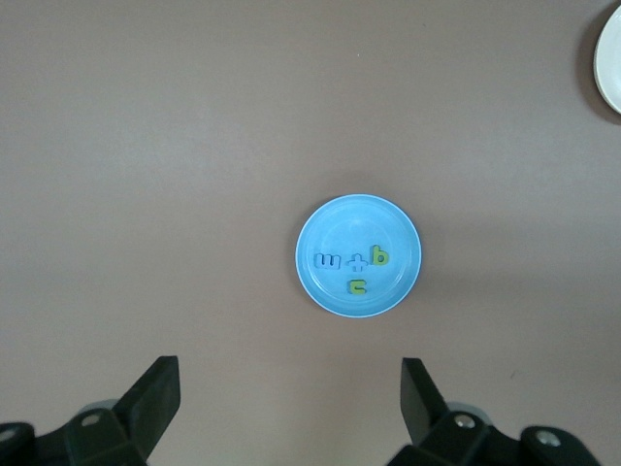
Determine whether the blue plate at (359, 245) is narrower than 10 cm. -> no
